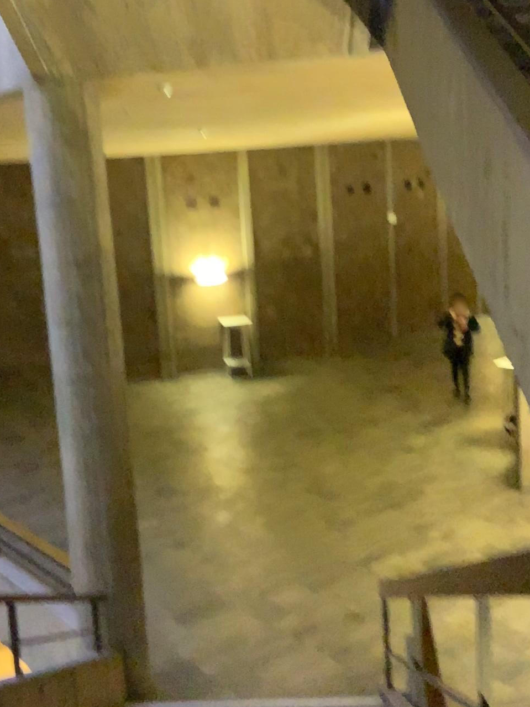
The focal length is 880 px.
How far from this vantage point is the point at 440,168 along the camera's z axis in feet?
14.2

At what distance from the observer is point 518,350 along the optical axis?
116 inches

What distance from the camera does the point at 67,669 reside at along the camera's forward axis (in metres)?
4.89

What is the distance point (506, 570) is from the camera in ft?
6.69

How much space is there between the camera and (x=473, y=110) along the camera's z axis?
323cm

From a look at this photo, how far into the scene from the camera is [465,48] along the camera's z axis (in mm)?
3550

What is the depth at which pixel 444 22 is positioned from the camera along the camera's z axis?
3.89 metres

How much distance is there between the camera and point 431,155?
4400mm
